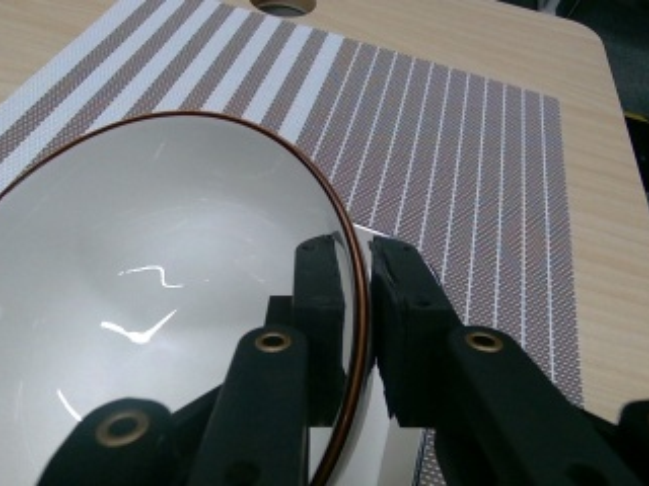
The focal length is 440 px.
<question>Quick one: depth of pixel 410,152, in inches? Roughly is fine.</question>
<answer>Around 10 inches.</answer>
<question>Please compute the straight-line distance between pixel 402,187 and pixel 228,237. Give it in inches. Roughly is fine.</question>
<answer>Around 5 inches.</answer>
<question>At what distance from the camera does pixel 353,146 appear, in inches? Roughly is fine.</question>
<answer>Around 10 inches.</answer>
